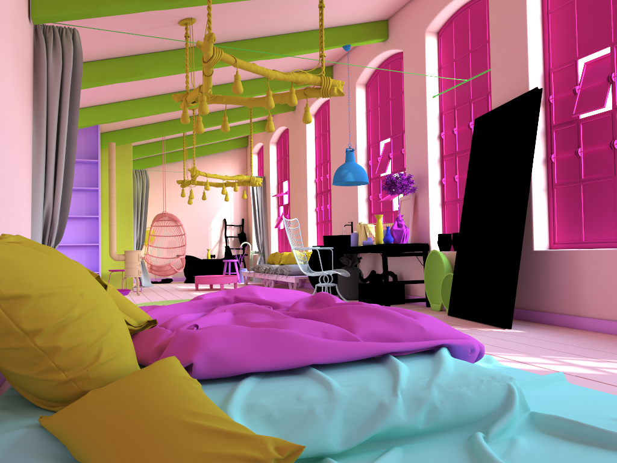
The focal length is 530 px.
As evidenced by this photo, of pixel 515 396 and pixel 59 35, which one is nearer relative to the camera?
pixel 515 396

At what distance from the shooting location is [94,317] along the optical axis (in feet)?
5.93

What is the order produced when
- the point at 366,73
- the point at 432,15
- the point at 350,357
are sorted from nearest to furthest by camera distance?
the point at 350,357 < the point at 432,15 < the point at 366,73

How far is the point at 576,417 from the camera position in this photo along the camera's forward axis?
225 cm

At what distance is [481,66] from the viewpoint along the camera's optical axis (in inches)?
247

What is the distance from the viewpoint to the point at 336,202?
962 cm

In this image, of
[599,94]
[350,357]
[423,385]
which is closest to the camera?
[423,385]

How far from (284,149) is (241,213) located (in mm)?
3091

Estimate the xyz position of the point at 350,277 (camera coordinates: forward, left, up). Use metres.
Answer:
(8.02, -0.63, -0.59)

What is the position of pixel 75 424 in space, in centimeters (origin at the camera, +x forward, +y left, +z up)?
(150, 66, -53)

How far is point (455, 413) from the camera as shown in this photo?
6.66 ft

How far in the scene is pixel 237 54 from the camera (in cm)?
701

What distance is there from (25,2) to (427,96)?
15.4 feet

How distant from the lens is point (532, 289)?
5.24m

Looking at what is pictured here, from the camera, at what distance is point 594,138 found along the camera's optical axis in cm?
483

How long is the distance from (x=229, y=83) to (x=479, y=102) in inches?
175

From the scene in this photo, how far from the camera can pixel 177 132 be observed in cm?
1073

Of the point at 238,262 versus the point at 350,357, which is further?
the point at 238,262

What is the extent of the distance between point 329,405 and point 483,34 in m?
5.61

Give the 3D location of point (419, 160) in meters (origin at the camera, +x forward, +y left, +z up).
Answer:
(7.10, -1.48, 1.02)

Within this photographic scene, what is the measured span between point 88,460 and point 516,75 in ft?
17.5

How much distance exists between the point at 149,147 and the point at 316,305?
34.4 ft
